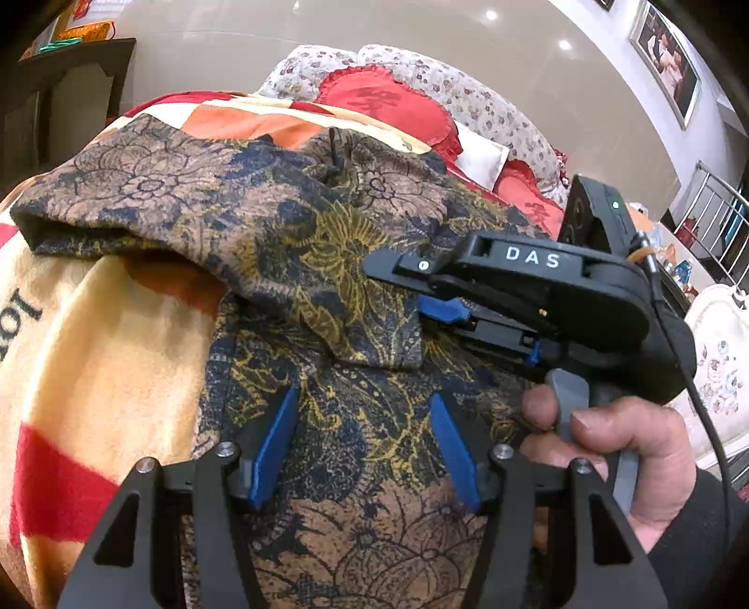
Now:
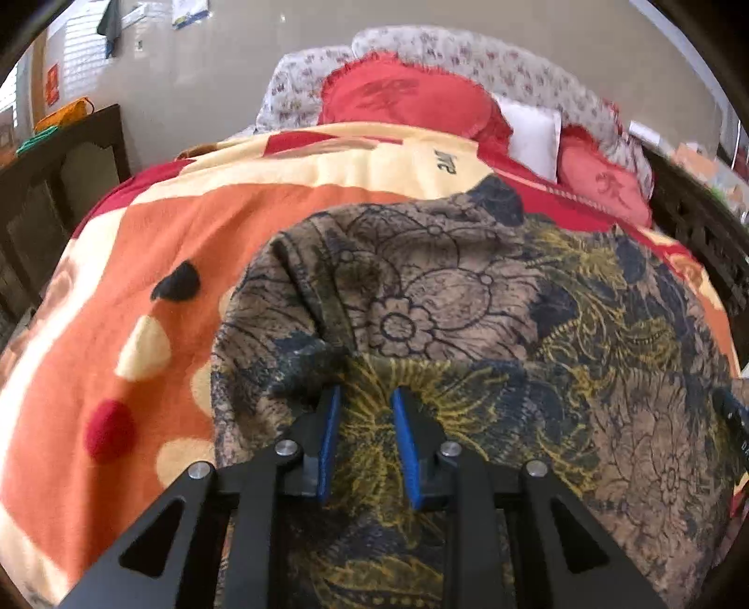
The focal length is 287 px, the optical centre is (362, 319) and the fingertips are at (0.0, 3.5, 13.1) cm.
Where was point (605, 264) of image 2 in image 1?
[493, 209]
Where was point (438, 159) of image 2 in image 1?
[403, 142]
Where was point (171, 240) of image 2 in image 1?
[246, 127]
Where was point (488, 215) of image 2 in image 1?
[425, 164]
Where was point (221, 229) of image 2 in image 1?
[284, 129]
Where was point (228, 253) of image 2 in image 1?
[288, 140]
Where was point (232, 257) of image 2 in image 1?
[290, 142]
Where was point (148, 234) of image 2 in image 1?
[221, 122]
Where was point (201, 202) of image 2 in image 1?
[266, 117]
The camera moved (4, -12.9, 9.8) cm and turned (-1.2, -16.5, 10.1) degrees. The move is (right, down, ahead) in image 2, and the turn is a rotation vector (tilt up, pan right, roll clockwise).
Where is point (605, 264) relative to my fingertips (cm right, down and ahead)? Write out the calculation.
Same point in image 1: (493, 209)
Lens distortion: too large to triangulate
Depth by eye ≈ 13.6 cm
Right of the camera ≈ 16.1 cm
Down from the camera ≈ -3.6 cm
Offset = (right, down, depth) - fingertips = (16.1, -3.6, 13.6) - (0.0, 3.5, 13.1) = (16.1, -7.1, 0.5) cm
Is that point where the fingertips would close? no
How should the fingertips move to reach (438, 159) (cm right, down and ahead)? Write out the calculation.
Same point in image 1: (403, 142)
Lens distortion: too large to triangulate
Depth by eye ≈ 21.1 cm
Right of the camera ≈ 6.5 cm
Down from the camera ≈ -13.6 cm
Offset = (right, down, depth) - fingertips = (6.5, -13.6, 21.1) - (0.0, 3.5, 13.1) = (6.5, -17.1, 8.0) cm
Is that point where the fingertips would close? no
